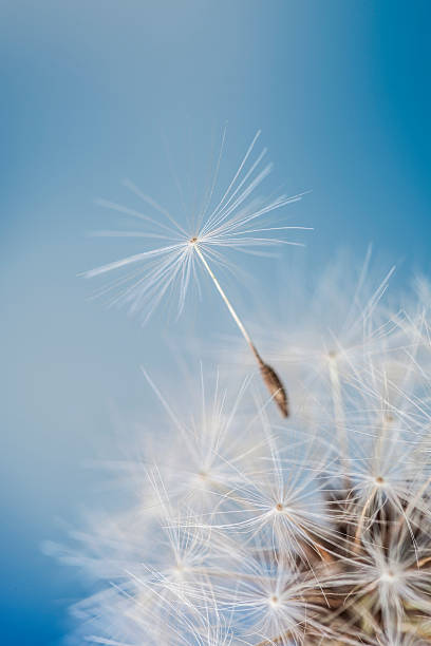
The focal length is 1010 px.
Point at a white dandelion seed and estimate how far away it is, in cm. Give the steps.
Pixel: (201, 247)
Edges: (129, 308), (270, 169)
Span in the image = √((270 - 129)² + (308 - 169)²) = 198 px
Physical span ≈ 1.1 cm
Distance = focal length · physical span / span in the image = 1010 · 1.1 / 198 = 5.6 cm
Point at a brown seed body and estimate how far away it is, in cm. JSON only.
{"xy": [275, 387], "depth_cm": 4.8}
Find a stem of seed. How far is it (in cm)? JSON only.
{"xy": [264, 367], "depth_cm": 4.8}
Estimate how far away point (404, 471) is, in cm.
5.3
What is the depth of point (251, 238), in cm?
5.5
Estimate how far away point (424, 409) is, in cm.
5.6
